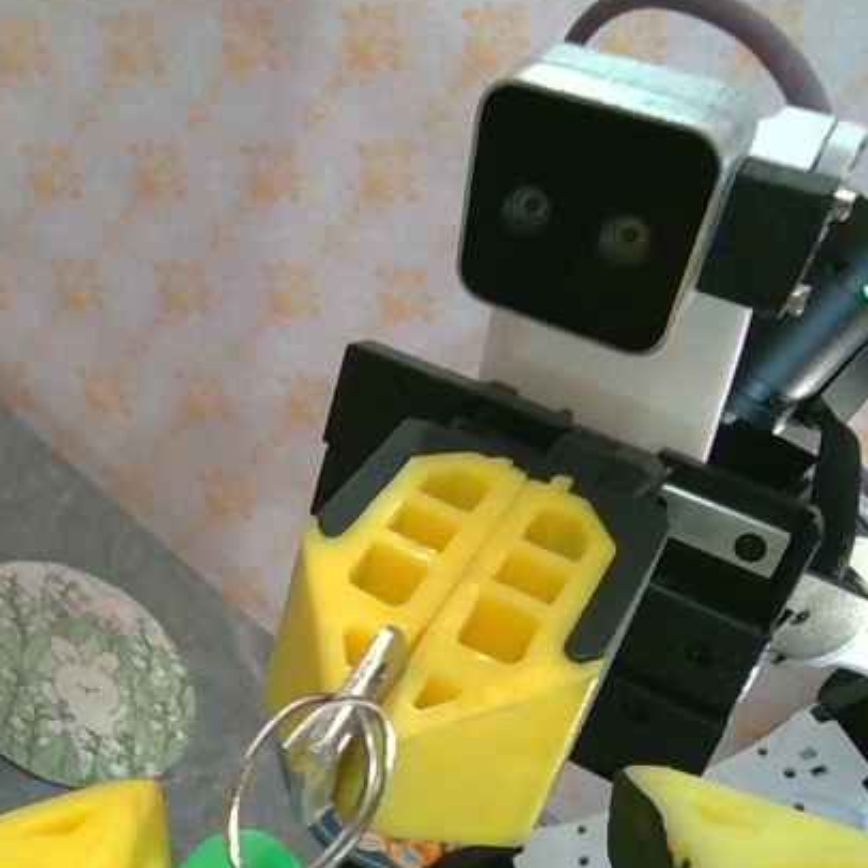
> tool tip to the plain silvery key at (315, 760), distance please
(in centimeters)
1.4 centimeters
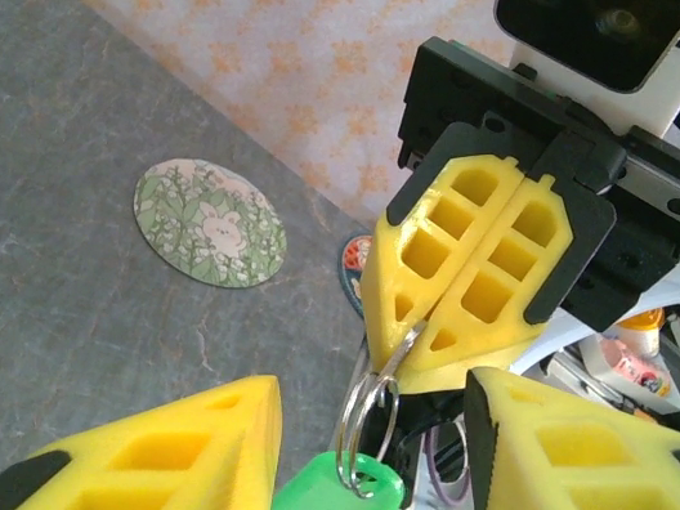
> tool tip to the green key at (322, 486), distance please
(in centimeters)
3.2 centimeters
